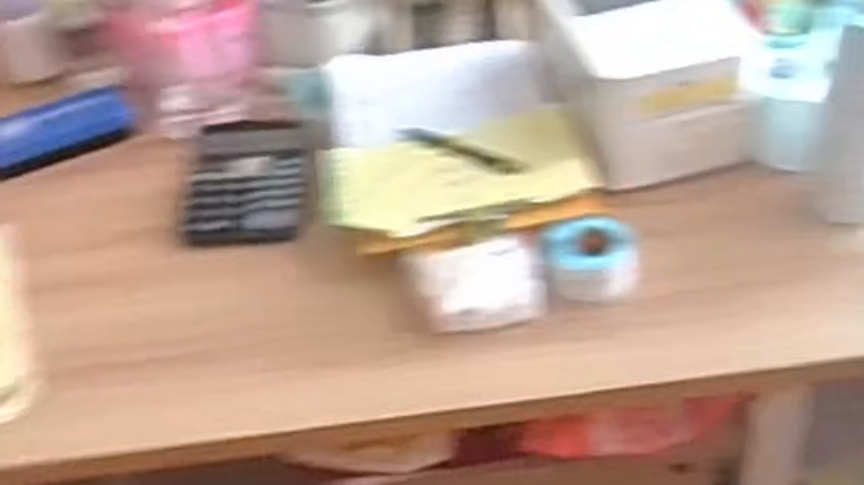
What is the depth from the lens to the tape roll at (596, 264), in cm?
100.3
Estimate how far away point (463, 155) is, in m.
1.061
